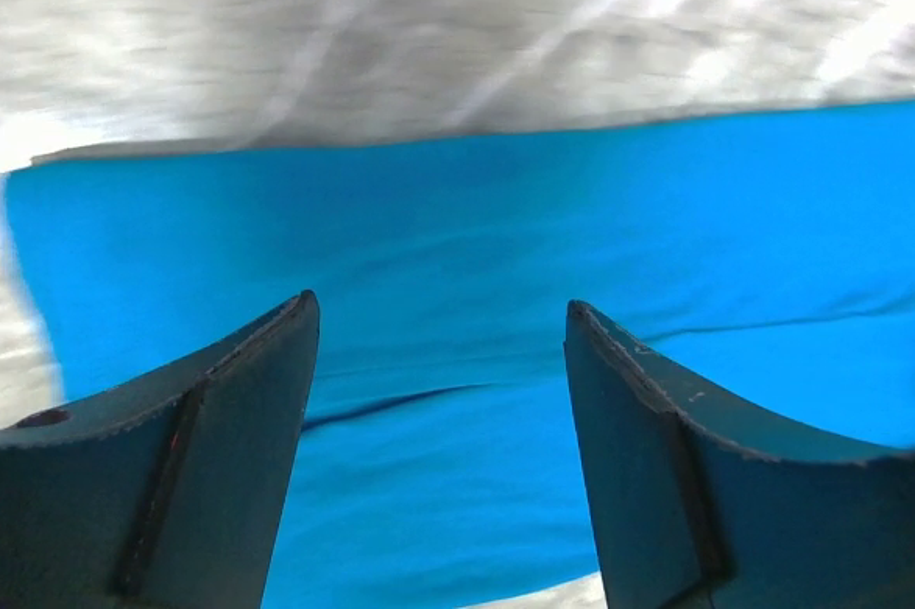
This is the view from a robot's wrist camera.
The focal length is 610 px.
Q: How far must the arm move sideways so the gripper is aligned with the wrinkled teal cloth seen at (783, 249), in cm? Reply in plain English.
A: The left/right gap between the gripper fingers and the wrinkled teal cloth seen at (783, 249) measures 13.4 cm right.
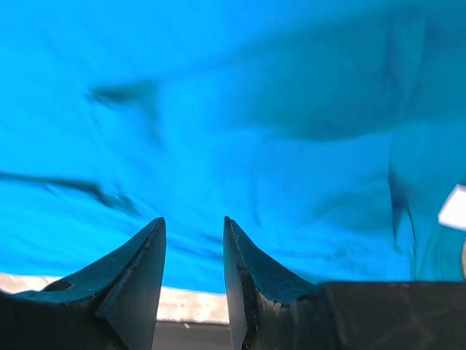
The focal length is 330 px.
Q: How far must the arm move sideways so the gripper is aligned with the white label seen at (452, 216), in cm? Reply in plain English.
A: The left/right gap between the gripper fingers and the white label seen at (452, 216) measures 15.5 cm right.
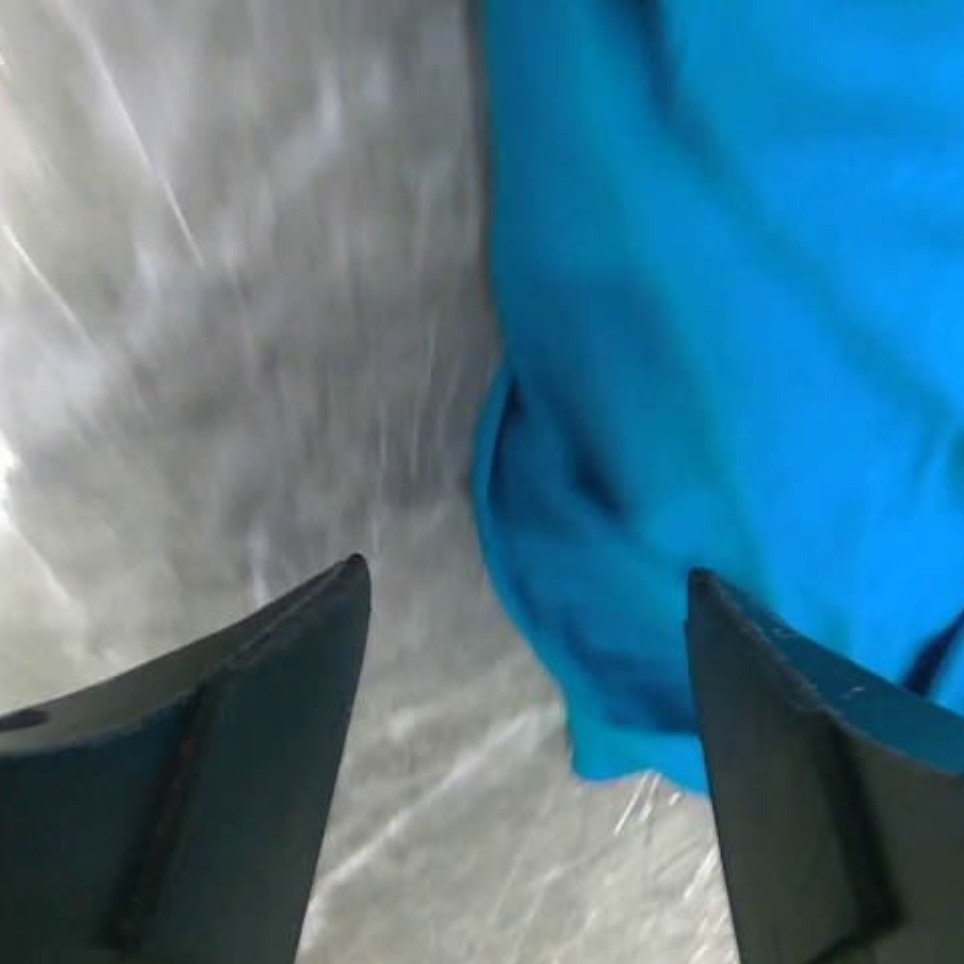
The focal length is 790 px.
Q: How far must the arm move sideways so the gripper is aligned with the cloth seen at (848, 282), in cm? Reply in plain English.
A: The left/right gap between the gripper fingers and the cloth seen at (848, 282) measures 7.9 cm right.
